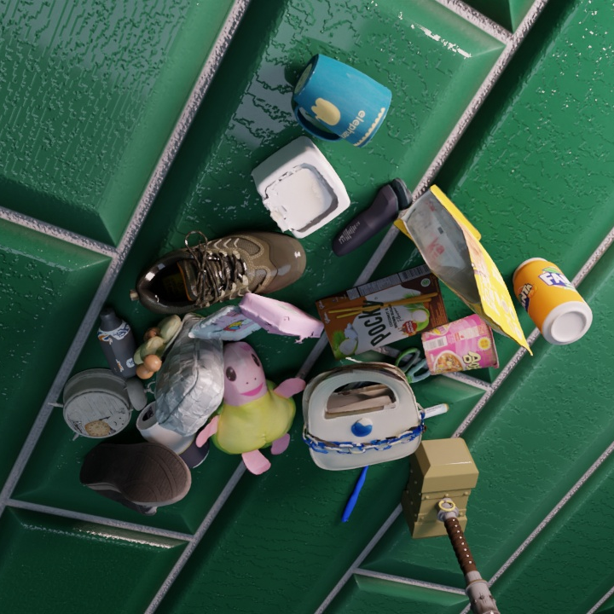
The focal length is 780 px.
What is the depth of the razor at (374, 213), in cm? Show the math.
Edges: (405, 184), (339, 256)
True size across the view ≈ 13.9 cm
Apparent size = √((405 − 339)² + (256 − 184)²) = 98 px
Distance from the camera = focal length × true size ÷ apparent size = 780 × 13.9 ÷ 98 = 110.6 cm
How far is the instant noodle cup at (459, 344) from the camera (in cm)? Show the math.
Edges: (424, 352), (493, 339)
True size across the view ≈ 11.3 cm
Apparent size = √((493 − 424)² + (352 − 339)²) = 70 px
Distance from the camera = focal length × true size ÷ apparent size = 780 × 11.3 ÷ 70 = 125.9 cm
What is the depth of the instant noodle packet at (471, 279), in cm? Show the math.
Edges: (405, 210), (530, 353)
True size across the view ≈ 26.0 cm
Apparent size = √((530 − 405)² + (353 − 210)²) = 190 px
Distance from the camera = focal length × true size ÷ apparent size = 780 × 26.0 ÷ 190 = 106.7 cm
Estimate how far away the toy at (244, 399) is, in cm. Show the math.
Edges: (253, 348), (222, 451)
True size across the view ≈ 16.7 cm
Apparent size = √((253 − 222)² + (451 − 348)²) = 108 px
Distance from the camera = focal length × true size ÷ apparent size = 780 × 16.7 ÷ 108 = 120.6 cm
